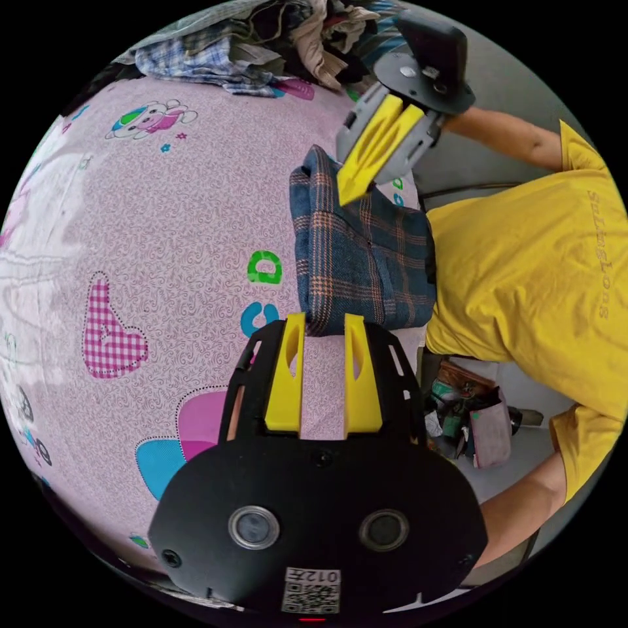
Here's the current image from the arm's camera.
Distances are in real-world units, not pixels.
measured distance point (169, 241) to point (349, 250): 25.5 cm.
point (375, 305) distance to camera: 29.7 cm.
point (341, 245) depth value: 24.7 cm.
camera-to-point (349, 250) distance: 26.1 cm.
